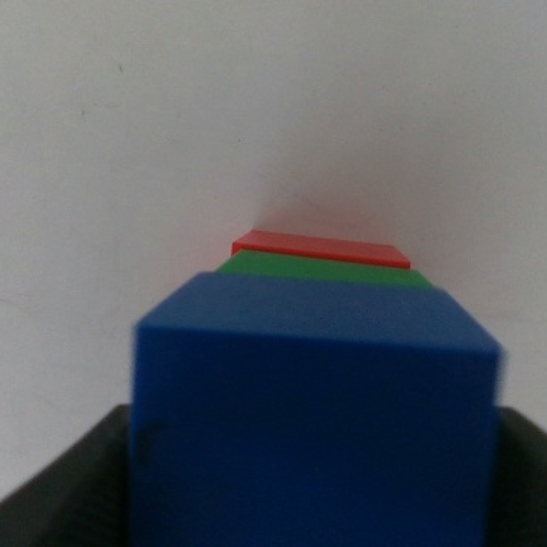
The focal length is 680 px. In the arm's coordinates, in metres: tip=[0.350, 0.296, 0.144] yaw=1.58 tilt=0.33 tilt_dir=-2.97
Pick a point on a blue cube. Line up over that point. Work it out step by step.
Blue cube: pixel (318, 411)
Going straight down, the gripper lands at: (304, 462)
Offset right in the picture ≈ 0.002 m
Offset up in the picture ≈ 0.014 m
Picture right, in the arm's axes = (cos(yaw), sin(yaw)) = (cos(1.58), sin(1.58)) = (-0.009, 1.000)
Picture up, in the arm's axes = (-sin(yaw), cos(yaw)) = (-1.000, -0.009)
Move = offset right * picture right + offset up * picture up = 0.002 * (-0.009, 1.000) + 0.014 * (-1.000, -0.009) = (-0.014, 0.002) m
Target = tip + move = (0.350, 0.296) + (-0.014, 0.002) = (0.336, 0.298) m
Length of the move = sqrt((-0.014)^2 + 0.002^2) = 0.014 m
Lined up already (within 0.02 m)? 0.014 < 0.02, so yes
